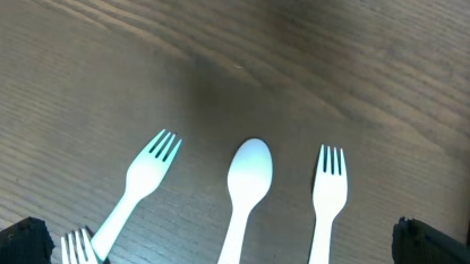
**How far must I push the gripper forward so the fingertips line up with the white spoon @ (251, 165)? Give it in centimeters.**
about 16.4 cm

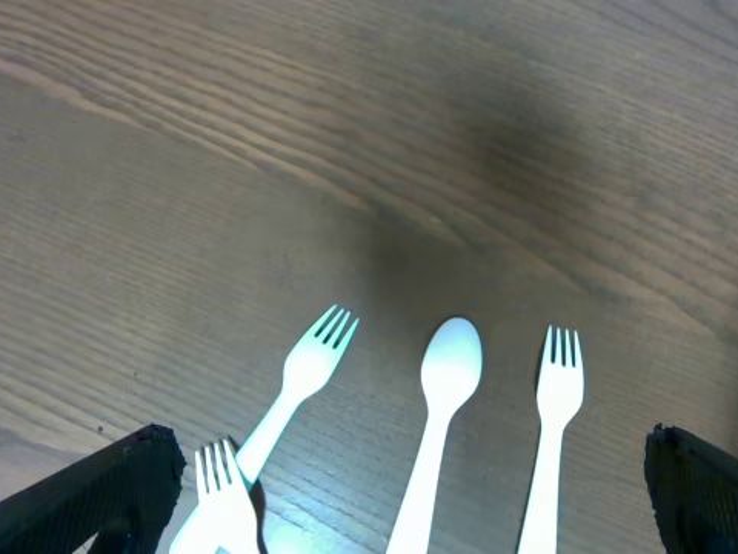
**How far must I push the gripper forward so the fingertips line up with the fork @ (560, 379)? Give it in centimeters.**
about 15.8 cm

